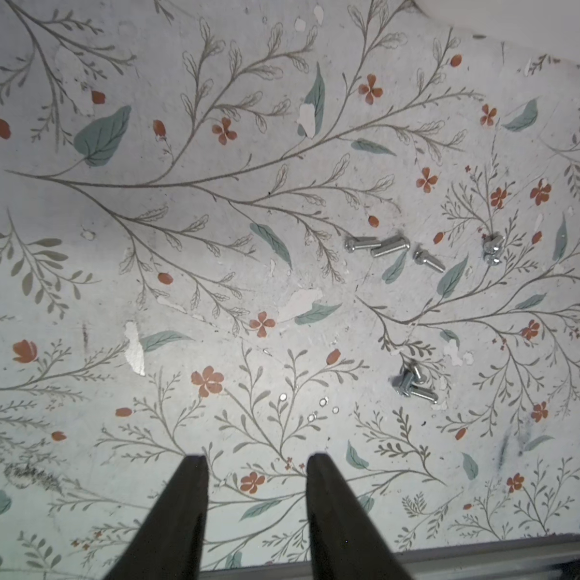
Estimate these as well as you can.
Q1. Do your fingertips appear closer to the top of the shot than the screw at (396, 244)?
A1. no

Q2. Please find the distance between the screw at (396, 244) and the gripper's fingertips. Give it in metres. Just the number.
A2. 0.154

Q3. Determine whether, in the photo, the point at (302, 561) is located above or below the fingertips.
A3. below

